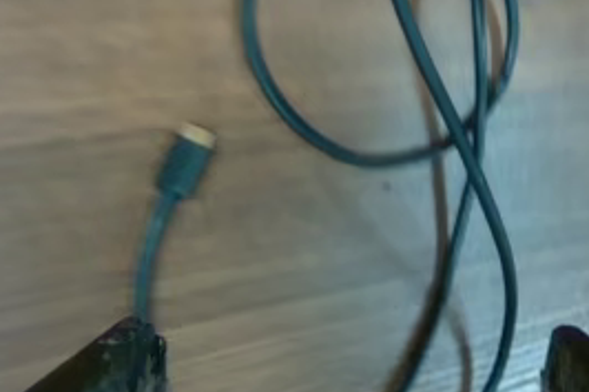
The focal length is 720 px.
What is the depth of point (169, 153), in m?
0.28
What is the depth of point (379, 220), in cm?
32.1
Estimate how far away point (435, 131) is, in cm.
33.5
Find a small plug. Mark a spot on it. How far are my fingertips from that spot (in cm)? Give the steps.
Where the fingertips would meet: pixel (352, 357), depth ≈ 9.5 cm
Small plug: pixel (193, 145), depth ≈ 27.6 cm
Ahead = object depth - fingertip depth = 27.6 - 9.5 = 18.1 cm
Right of the fingertips ≈ -6.3 cm
Down from the fingertips ≈ -1.8 cm
Total distance = √(ahead² + right² + down²) = √(18.1² + (-6.3)² + (-1.8)²) = 19.2 cm
